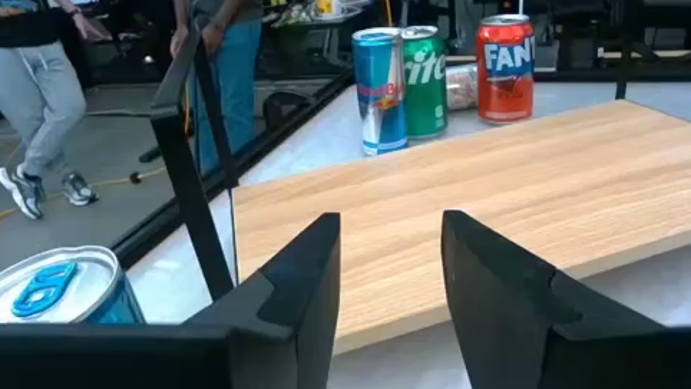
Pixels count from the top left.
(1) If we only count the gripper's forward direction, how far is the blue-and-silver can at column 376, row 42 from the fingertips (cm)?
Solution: 38.5 cm
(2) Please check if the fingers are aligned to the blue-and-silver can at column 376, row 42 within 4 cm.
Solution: yep
